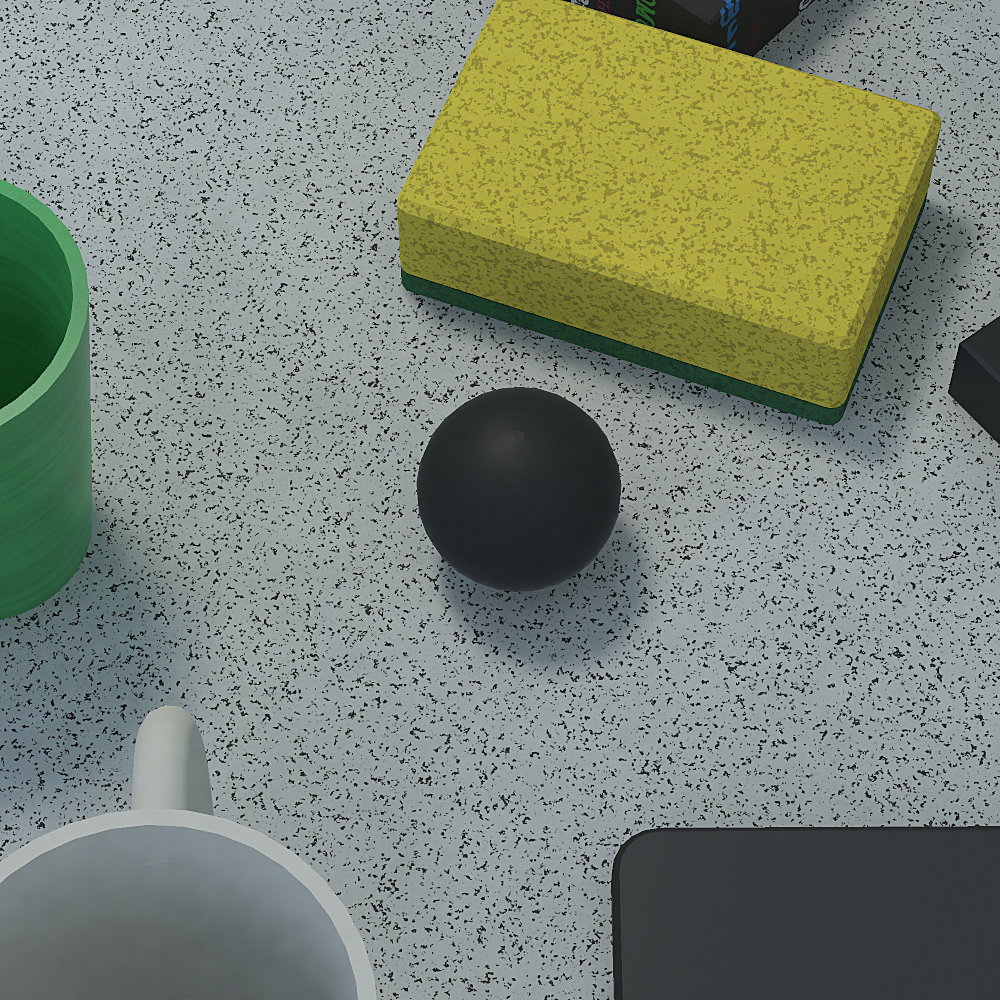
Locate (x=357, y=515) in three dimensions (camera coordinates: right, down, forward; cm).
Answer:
(-3.1, 0.3, 63.4)

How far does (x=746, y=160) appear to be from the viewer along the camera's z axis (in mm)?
641

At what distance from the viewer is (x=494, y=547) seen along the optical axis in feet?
1.952

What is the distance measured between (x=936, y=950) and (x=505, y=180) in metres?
0.191

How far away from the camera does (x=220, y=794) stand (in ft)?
1.970

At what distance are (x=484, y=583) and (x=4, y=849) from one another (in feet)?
0.367

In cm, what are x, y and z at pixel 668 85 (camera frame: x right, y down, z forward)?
(3.8, -9.2, 65.2)

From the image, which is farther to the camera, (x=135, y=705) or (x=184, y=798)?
(x=135, y=705)

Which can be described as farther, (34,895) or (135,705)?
(135,705)

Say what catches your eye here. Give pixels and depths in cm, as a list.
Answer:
- mug (172, 899): 51.7 cm
- sponge (668, 203): 63.5 cm

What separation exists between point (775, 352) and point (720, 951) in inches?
5.23

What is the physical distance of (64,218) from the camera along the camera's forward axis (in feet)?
2.214

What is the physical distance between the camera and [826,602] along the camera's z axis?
0.623m

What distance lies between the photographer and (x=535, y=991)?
57.8 centimetres

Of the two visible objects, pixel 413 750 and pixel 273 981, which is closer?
pixel 273 981

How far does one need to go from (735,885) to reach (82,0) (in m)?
0.277

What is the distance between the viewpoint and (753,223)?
63.2cm

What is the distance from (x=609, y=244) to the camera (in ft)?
2.066
